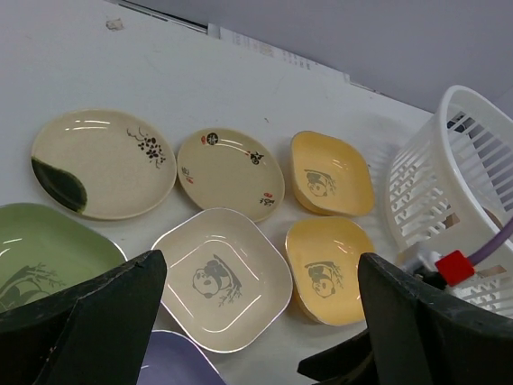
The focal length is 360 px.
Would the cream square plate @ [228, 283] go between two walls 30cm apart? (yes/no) yes
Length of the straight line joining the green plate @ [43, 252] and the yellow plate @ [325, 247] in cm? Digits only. 33.5
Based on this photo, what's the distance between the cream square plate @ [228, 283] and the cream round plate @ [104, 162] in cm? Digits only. 20.3
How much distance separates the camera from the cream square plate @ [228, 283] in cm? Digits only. 41.2
